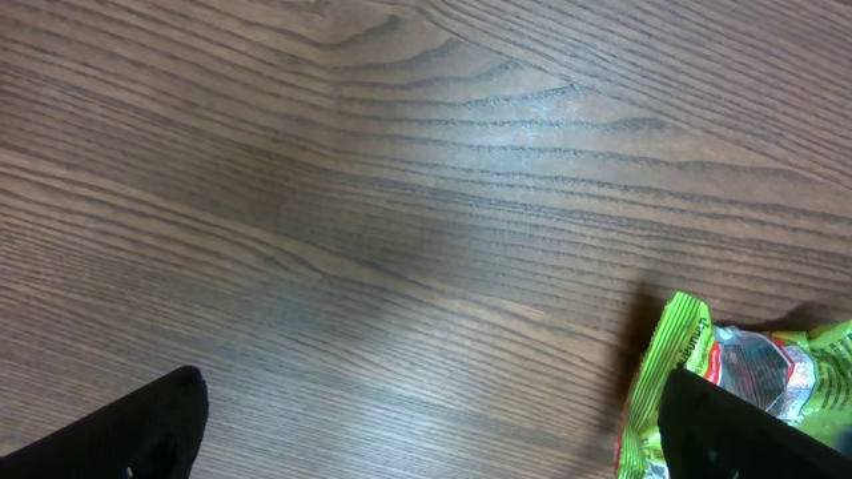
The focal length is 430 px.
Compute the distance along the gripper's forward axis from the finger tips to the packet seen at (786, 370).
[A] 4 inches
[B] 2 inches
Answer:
A
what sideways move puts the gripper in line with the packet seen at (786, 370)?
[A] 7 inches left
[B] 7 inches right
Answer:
B
